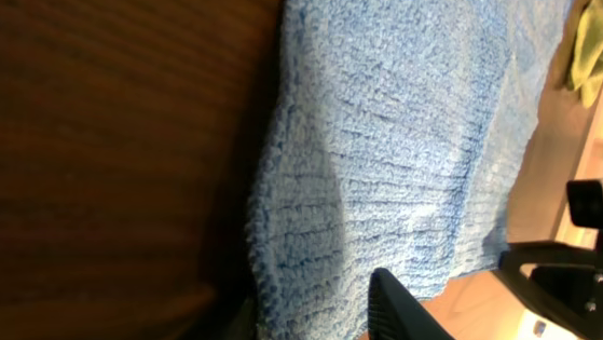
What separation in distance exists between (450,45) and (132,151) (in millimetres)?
132

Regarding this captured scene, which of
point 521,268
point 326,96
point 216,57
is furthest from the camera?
point 521,268

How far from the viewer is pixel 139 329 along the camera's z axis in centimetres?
7.7

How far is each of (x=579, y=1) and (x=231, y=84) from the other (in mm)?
439

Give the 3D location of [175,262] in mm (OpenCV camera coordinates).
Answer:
(-28, 20, 79)

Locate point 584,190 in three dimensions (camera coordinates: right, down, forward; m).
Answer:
(0.234, 0.017, 0.279)

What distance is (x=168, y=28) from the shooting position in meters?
0.064

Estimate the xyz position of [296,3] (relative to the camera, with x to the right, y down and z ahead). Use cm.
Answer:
(-0.1, -3.9, 8.2)

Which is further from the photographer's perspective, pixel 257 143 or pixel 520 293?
pixel 520 293

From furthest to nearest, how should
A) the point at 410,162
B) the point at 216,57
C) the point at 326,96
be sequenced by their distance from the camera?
1. the point at 410,162
2. the point at 326,96
3. the point at 216,57

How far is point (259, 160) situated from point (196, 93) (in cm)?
2.4

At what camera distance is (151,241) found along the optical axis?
0.073 metres

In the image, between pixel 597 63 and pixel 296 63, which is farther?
pixel 597 63

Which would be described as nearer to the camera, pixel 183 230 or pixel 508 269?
pixel 183 230

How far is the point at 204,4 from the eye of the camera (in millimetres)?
68

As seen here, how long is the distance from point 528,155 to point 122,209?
1.185ft

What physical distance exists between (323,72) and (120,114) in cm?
5.2

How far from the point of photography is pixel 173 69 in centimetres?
6.7

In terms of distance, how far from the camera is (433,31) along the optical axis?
132mm

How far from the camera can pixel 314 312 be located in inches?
4.31

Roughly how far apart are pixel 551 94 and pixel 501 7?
250 millimetres

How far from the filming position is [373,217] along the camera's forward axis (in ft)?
0.432

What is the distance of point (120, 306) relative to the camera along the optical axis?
7.2 cm
